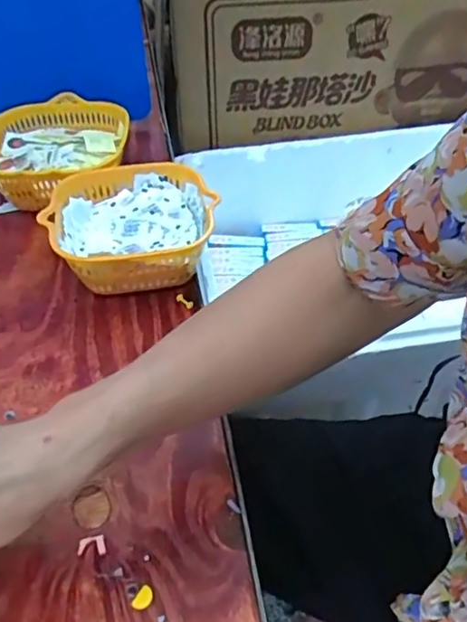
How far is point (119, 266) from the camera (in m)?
0.480
